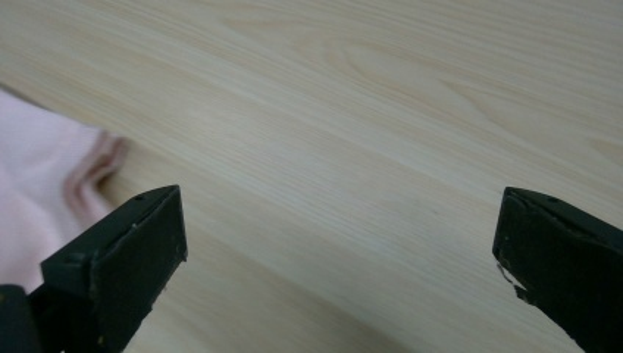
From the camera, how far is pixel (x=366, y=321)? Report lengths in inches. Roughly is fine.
approx. 5 inches
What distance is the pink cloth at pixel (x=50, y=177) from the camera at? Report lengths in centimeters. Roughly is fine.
approx. 17 centimeters
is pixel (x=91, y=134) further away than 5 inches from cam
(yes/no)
yes
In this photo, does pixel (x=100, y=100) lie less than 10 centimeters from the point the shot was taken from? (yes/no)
no
